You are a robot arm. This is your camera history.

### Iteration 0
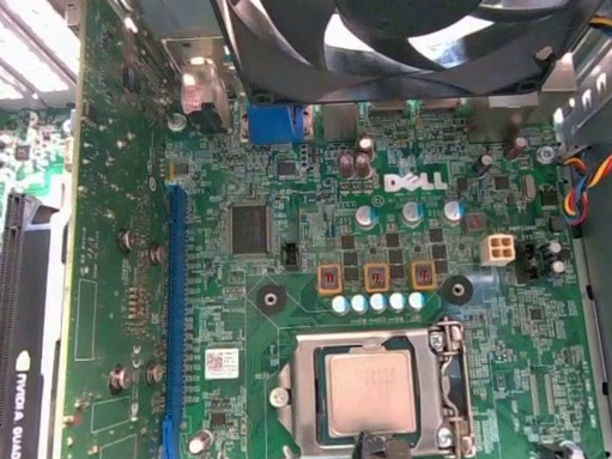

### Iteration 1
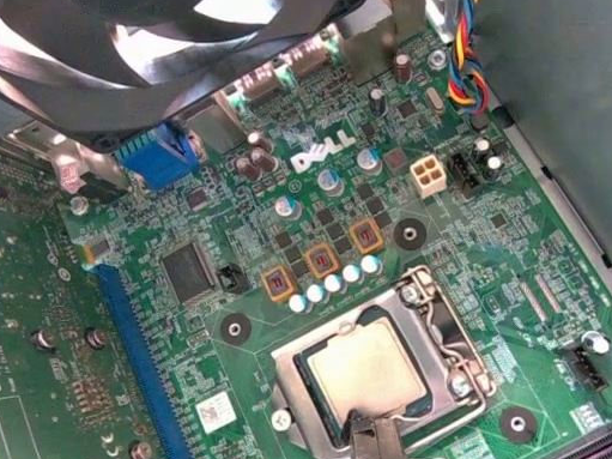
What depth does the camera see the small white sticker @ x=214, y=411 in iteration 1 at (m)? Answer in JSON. {"value_m": 0.176}
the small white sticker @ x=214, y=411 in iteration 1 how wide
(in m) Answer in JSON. {"value_m": 0.013}
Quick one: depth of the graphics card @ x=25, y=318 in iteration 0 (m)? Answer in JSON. {"value_m": 0.117}
